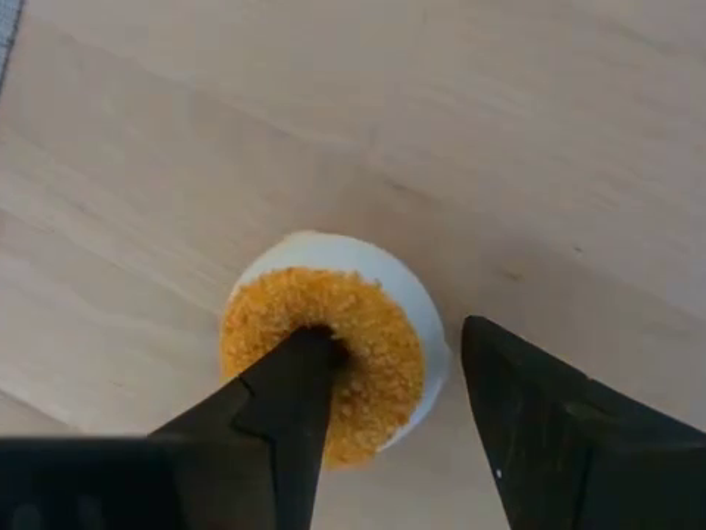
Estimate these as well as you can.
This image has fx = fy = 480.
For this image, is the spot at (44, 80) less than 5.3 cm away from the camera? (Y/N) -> N
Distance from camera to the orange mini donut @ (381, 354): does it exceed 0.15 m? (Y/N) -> N
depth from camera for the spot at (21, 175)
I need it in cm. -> 12.1
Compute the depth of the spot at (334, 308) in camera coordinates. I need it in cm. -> 9.8
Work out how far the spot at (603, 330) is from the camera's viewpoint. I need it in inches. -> 4.1
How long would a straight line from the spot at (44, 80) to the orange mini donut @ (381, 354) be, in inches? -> 4.1
